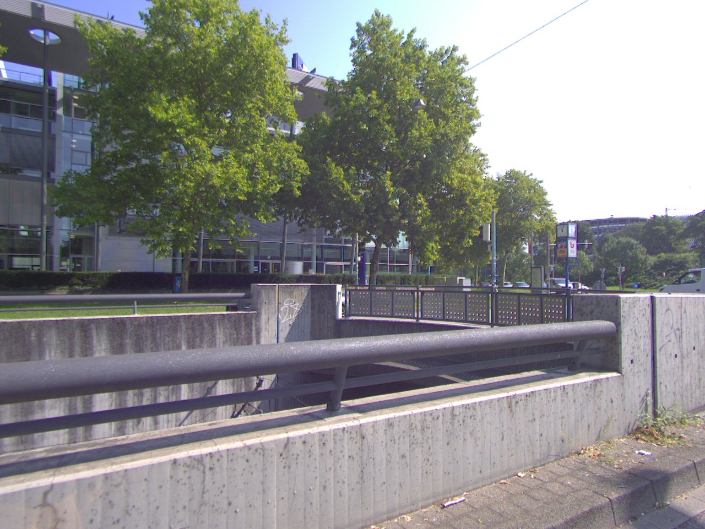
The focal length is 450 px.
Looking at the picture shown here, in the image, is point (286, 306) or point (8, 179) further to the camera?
point (8, 179)

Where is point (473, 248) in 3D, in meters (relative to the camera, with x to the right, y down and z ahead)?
(15.94, -2.07, 60.76)

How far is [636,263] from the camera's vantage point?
7505cm

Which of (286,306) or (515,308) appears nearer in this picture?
(515,308)

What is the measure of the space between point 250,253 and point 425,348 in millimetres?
40980

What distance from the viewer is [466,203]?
28.0 metres

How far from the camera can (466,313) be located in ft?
31.0

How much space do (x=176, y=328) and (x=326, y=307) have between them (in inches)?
138

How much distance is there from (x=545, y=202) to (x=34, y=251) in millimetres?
57967

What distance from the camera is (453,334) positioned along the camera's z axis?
943cm

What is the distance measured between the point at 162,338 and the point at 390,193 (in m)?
16.8

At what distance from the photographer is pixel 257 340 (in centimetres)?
1025

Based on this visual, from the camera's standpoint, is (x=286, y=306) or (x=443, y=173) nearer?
(x=286, y=306)

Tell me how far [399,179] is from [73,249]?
28.5 metres

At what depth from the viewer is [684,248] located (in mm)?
79931

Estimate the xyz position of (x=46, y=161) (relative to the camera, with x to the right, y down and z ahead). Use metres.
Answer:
(-25.82, -8.31, 36.53)

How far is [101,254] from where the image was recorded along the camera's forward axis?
122ft

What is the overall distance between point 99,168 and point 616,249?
7674 cm

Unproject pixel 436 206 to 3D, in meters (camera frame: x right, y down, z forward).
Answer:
(4.94, -3.31, 27.05)

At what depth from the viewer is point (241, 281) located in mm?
32716

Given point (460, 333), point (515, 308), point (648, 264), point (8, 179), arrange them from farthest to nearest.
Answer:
1. point (648, 264)
2. point (8, 179)
3. point (460, 333)
4. point (515, 308)

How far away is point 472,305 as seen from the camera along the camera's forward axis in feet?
30.6

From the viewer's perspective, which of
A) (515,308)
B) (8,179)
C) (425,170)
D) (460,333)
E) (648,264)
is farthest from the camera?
(648,264)
